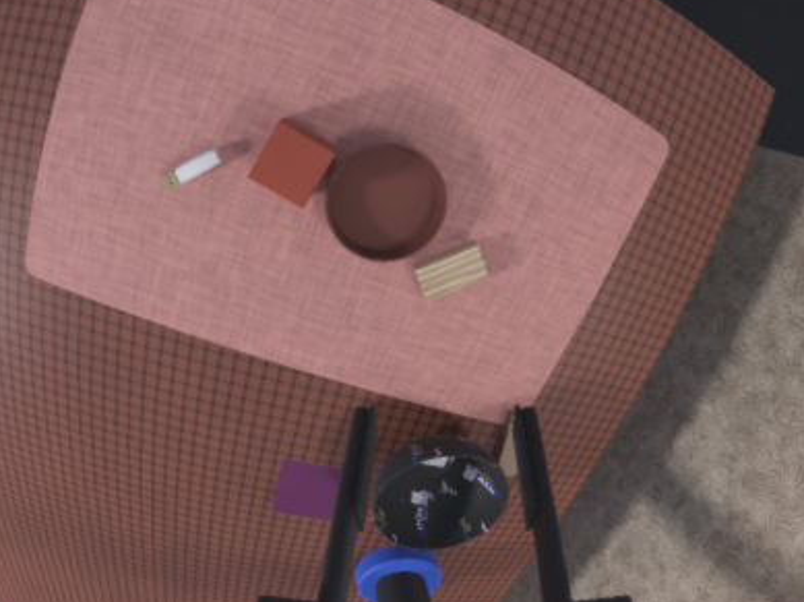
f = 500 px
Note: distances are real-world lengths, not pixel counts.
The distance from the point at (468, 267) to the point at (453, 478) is 20.1 cm.
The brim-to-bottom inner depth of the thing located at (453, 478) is 5.7 cm.
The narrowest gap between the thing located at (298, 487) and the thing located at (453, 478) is 3.7 cm.
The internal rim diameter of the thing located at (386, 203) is 7.5 cm.
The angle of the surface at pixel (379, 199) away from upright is 90°.
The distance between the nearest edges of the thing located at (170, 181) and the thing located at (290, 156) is 2.3 cm.
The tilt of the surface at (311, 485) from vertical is 80°.
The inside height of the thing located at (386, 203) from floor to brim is 1.2 cm.
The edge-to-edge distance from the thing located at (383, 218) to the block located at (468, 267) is 1.2 cm.
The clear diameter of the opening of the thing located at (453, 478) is 10.8 cm.
